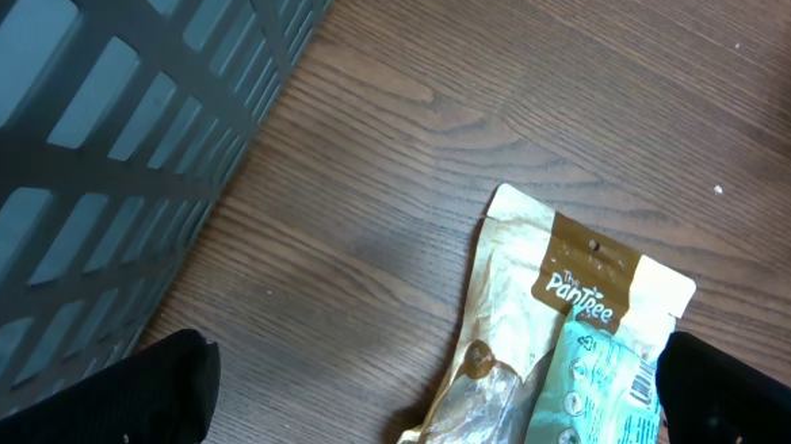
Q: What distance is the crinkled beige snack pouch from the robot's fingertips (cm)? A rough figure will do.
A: 20 centimetres
